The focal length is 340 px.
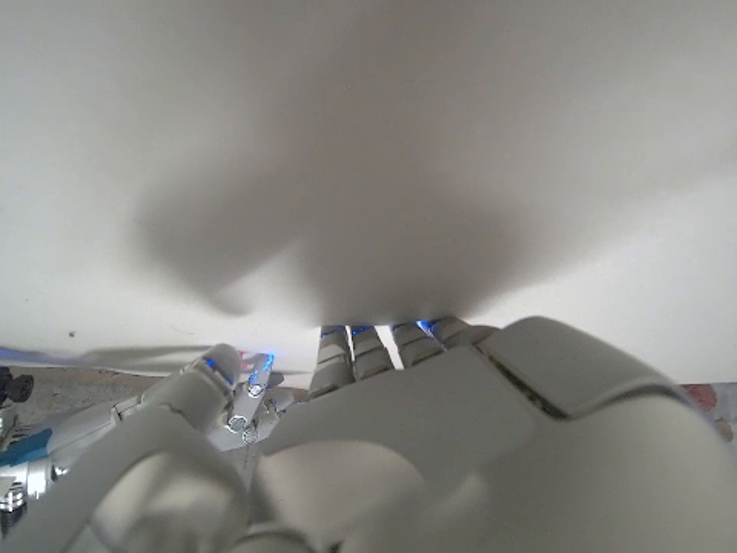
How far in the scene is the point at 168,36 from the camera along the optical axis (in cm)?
4.4

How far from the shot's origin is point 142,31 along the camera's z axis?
0.144ft

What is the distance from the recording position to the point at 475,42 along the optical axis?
0.043m

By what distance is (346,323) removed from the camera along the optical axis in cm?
13.6

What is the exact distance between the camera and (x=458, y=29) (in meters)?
0.043

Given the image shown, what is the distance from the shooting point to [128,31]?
1.73 inches

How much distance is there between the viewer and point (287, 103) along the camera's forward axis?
52 mm
